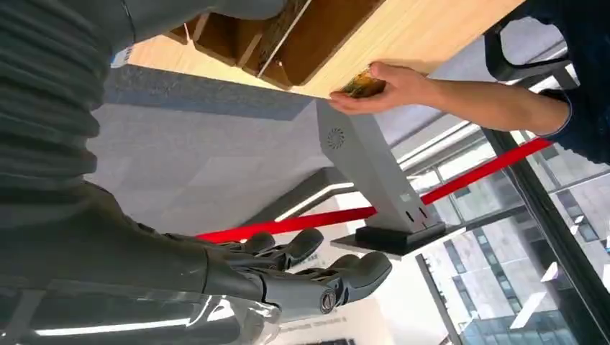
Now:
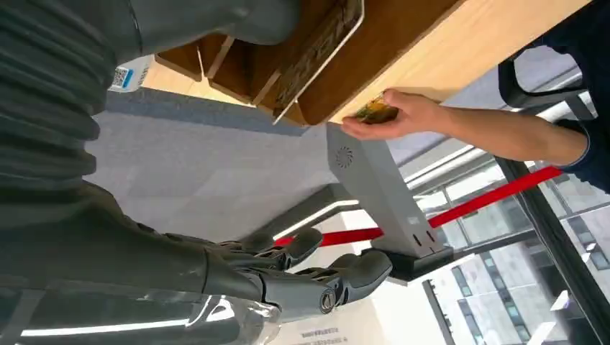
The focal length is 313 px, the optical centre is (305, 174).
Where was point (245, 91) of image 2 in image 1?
[230, 53]
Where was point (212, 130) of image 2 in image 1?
[203, 117]
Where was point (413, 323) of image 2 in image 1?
[409, 300]
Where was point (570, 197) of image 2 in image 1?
[558, 171]
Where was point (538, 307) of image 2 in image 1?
[529, 280]
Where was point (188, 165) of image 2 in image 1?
[180, 154]
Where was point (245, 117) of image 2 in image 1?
[236, 103]
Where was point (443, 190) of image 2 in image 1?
[435, 169]
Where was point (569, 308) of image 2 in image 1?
[558, 279]
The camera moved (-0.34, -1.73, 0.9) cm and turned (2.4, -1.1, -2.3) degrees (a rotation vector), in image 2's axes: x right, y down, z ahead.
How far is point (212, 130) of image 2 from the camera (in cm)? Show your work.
In image 1: (203, 117)
Lens distortion: small
Without the rotation = (203, 117) rotated by (-2.4, 1.1, 2.3) degrees = (212, 127)
Disparity in y = 127 - 130 = -3 px, too small to triangulate
Depth ≈ 178.5 cm
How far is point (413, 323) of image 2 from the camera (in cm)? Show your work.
In image 1: (409, 300)
Lens distortion: small
Without the rotation = (409, 300) rotated by (-2.4, 1.1, 2.3) degrees = (412, 321)
Disparity in y = 321 - 323 = -2 px, too small to triangulate
Depth ≈ 322.6 cm
